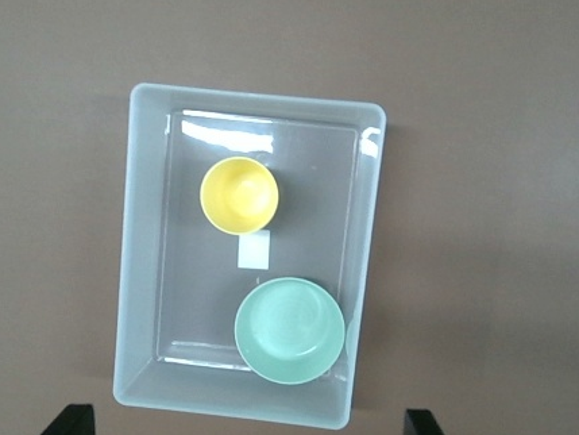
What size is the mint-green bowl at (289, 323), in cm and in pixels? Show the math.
Actual size ~ 12.4 cm
Opposite edges: (241, 354), (338, 306)
Size in pixels = sqrt((338 - 241)**2 + (354 - 306)**2) = 108 px
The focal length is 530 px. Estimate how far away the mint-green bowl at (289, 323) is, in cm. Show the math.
Depth = focal length * actual size / size in pixels = 530 * 12.4 / 108 = 60.9 cm
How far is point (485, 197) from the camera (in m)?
0.590
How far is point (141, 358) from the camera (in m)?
0.588
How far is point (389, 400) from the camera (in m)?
0.624
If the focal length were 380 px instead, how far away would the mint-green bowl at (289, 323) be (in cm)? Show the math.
Depth = focal length * actual size / size in pixels = 380 * 12.4 / 108 = 43.6 cm
